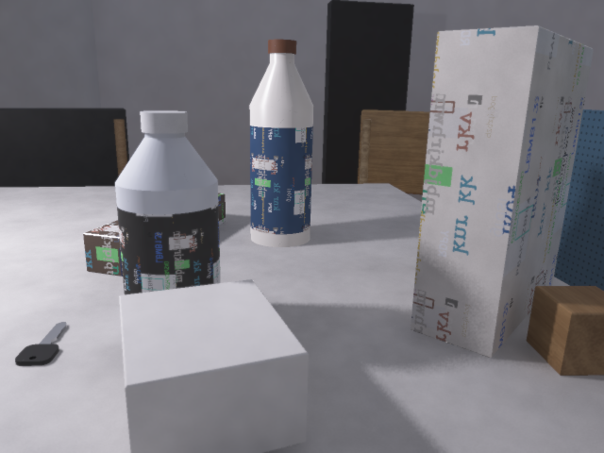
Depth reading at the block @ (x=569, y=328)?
29.3 centimeters
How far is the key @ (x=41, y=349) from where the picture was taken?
31.3 centimeters
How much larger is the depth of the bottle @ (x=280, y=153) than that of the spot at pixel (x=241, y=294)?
21.9 centimeters
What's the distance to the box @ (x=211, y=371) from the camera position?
21.1 centimeters
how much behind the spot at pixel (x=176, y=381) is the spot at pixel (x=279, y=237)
32.7 centimeters
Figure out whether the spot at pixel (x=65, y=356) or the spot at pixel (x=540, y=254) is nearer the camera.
the spot at pixel (x=65, y=356)
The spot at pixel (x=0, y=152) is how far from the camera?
121.5 centimeters
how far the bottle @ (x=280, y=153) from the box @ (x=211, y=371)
32.8 centimeters
